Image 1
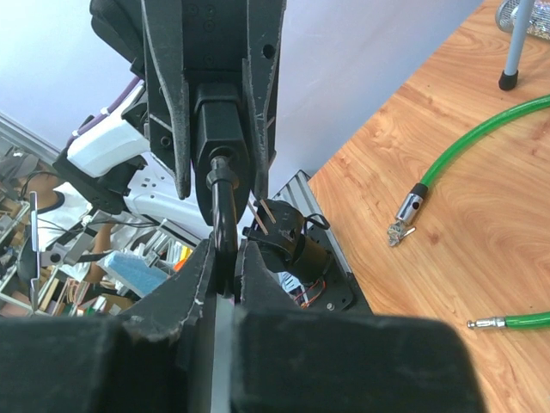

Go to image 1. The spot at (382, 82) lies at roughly 76.7 cm from the camera.
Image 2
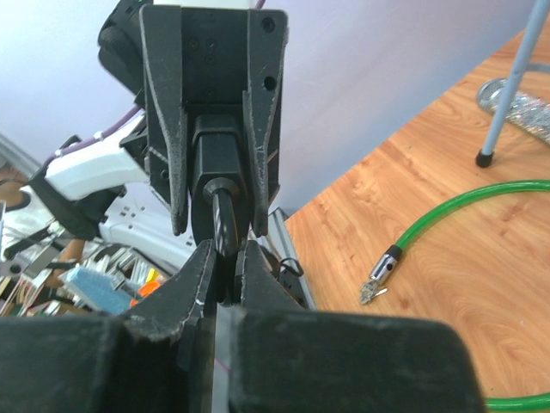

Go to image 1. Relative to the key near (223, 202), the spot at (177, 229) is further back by 66.7 cm.
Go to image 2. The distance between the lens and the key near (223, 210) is 13.9 cm.
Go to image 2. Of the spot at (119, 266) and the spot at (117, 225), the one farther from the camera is the spot at (119, 266).
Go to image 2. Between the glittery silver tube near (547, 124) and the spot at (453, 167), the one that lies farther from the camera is the spot at (453, 167).
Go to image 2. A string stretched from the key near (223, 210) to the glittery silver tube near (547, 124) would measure 50.2 cm.
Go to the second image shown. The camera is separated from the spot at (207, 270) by 10.5 cm.
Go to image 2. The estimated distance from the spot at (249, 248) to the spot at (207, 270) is 2.6 cm.
